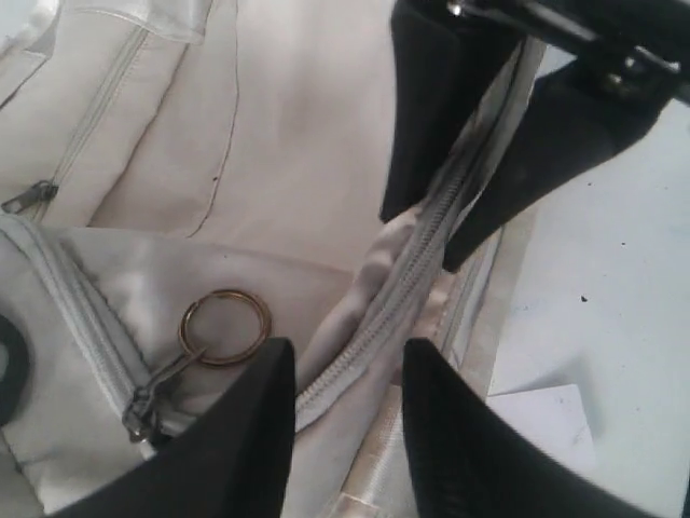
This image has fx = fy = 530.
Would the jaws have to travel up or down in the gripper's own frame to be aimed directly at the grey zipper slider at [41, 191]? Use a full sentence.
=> In the tool frame, the vertical direction toward the grey zipper slider at [41, 191] is down.
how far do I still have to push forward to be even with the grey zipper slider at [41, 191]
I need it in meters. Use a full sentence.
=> Depth-wise, along the approach, the grey zipper slider at [41, 191] lies in front of the fingers by 0.236m.
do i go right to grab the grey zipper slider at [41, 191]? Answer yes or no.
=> No
